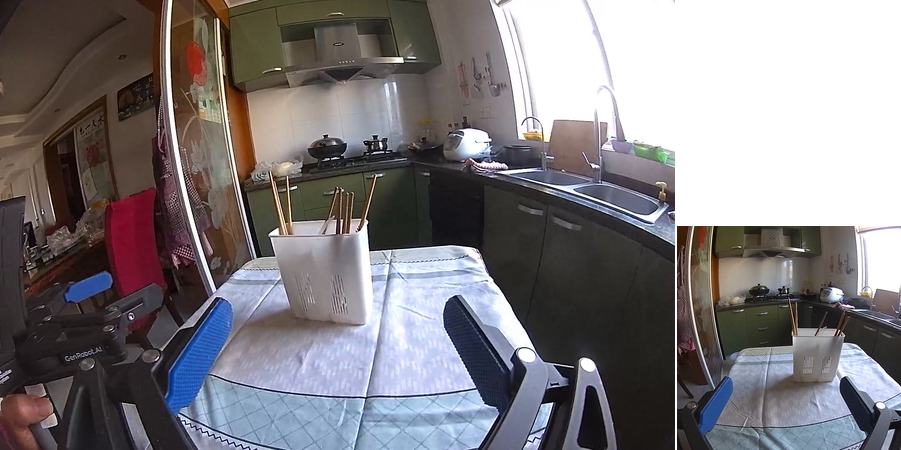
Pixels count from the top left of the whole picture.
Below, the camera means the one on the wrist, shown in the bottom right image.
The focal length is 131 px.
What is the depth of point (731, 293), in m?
2.00
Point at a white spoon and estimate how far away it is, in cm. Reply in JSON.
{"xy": [821, 331], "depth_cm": 38.7}
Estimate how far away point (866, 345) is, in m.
0.97
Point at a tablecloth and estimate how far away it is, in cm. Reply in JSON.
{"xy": [787, 407], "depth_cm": 31.3}
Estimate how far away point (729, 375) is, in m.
0.43
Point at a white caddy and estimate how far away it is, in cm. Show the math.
Pixel: (817, 356)
Edges: (792, 355), (840, 355)
Size in the image = 840 − 792 = 48 px
Real size ≈ 13.7 cm
Distance = focal length × real size / size in the image = 131 × 13.7 / 48 = 37.4 cm
